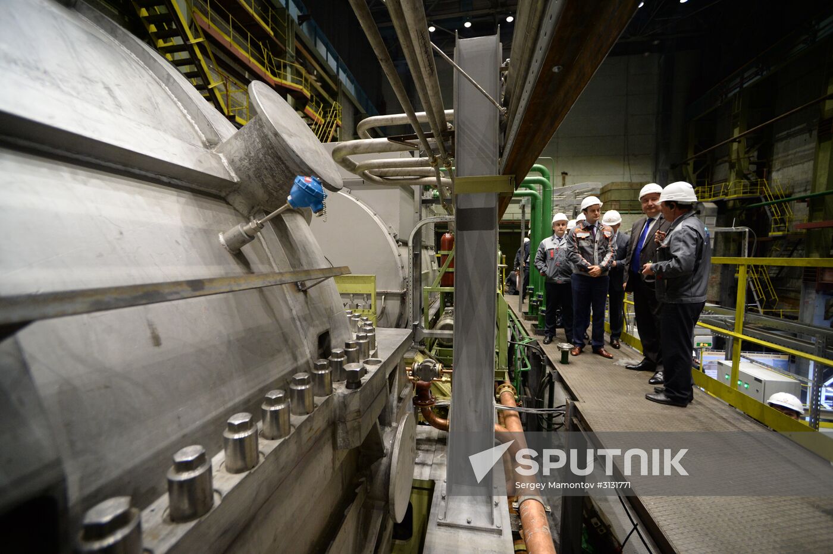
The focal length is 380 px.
Query: The man wearing red tie seen at <645, 283> — how long is it? Roughly is fine. Tell me briefly.
Result: The maximum extent of the man wearing red tie seen at <645, 283> is roughly 176 cm.
Query: Compute the depth of the man wearing red tie seen at <645, 283> in camera coordinates. Roughly is fine. Tell me briefly.
Result: The man wearing red tie seen at <645, 283> is at a depth of 330 cm.
